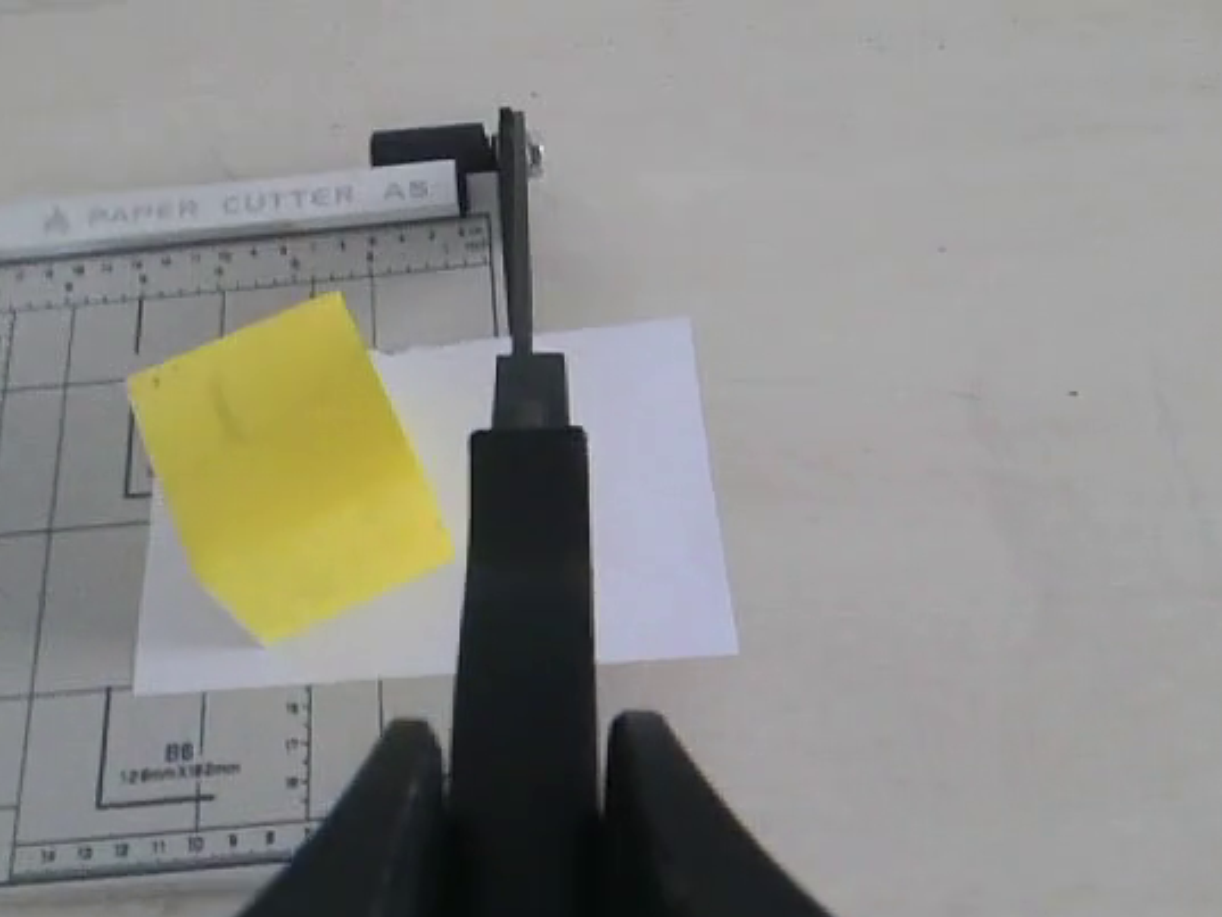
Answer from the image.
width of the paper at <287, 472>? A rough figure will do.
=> About 6cm across.
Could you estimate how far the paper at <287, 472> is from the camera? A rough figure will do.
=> Depth: 27cm.
